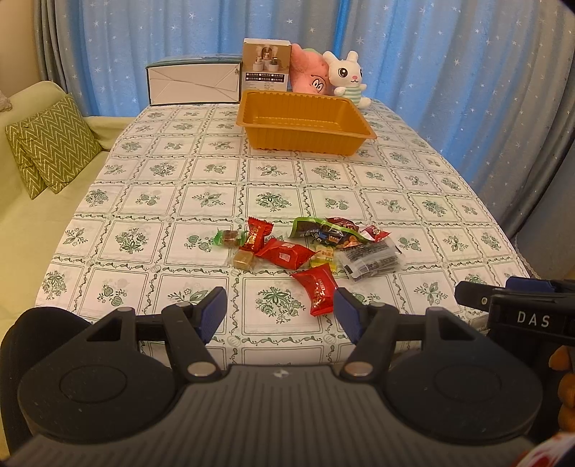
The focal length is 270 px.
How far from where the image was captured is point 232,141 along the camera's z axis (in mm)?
540

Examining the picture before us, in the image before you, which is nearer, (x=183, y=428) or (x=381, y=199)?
(x=183, y=428)

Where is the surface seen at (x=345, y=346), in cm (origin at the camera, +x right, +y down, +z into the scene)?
(6.9, 12.7, 26.0)

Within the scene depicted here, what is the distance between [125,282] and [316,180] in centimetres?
34.5

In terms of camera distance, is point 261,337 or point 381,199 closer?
point 261,337

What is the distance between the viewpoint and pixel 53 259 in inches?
11.27

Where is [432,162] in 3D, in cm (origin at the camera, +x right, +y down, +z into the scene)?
(37.9, -16.2, 58.0)

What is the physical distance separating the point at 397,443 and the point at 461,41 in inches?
46.28

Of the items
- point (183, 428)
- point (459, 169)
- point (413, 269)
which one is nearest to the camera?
point (183, 428)

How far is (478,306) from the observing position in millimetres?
149

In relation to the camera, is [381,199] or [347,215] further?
[381,199]

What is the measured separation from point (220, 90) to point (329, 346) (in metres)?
0.693

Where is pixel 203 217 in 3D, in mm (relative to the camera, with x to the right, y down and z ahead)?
(-112, -14, 377)

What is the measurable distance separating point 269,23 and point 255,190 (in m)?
0.792

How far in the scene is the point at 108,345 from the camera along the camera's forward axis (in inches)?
2.39

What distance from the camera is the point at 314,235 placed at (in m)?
0.352

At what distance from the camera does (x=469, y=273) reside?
341 mm

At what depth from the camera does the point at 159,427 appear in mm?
39

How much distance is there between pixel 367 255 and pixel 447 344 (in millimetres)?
272

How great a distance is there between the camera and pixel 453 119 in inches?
34.38

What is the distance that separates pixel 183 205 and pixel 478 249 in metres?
0.502

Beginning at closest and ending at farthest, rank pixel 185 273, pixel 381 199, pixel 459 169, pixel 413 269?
pixel 185 273 → pixel 413 269 → pixel 381 199 → pixel 459 169

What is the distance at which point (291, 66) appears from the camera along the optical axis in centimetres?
68.5
